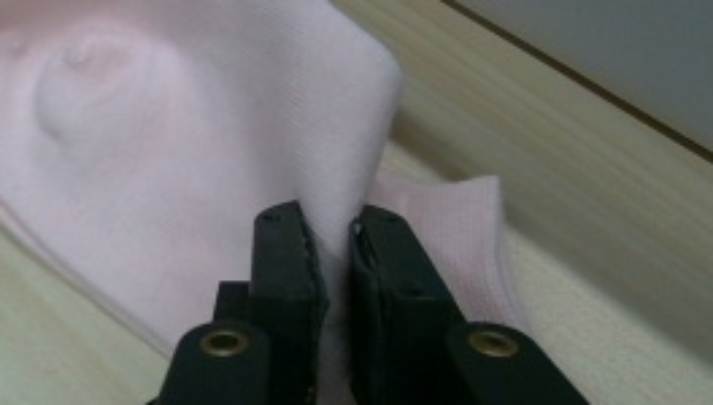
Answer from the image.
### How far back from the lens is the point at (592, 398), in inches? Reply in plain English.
In camera coordinates, the point at (592, 398) has a depth of 5.1 inches.

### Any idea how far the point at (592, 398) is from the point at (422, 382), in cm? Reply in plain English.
A string stretched from the point at (592, 398) to the point at (422, 382) would measure 6.7 centimeters.

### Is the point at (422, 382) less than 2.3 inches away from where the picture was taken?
No.

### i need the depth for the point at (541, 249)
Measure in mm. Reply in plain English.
The point at (541, 249) appears at a camera distance of 142 millimeters.

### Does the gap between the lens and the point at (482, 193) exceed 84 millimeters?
Yes.

